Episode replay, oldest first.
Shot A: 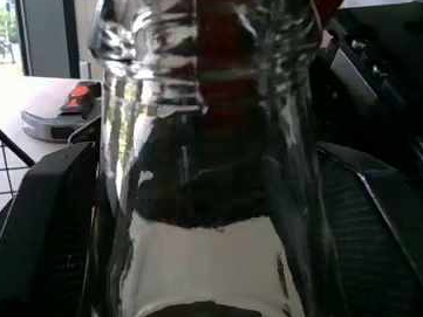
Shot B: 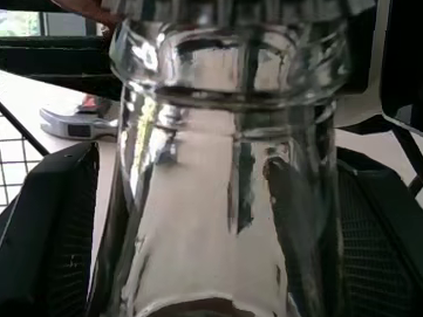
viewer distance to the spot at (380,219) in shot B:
7cm
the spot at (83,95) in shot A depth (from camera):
50cm
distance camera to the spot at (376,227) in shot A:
7cm
